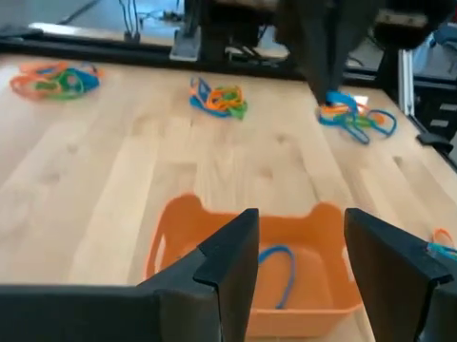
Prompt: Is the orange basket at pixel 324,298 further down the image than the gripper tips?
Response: Yes.

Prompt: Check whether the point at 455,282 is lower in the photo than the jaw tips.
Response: Yes.

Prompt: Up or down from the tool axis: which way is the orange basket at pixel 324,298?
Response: Move down.

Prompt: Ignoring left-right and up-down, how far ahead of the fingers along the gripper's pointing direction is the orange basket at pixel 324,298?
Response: About 11.2 centimeters, forward only.

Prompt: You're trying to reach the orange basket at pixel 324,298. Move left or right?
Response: Easy: right.

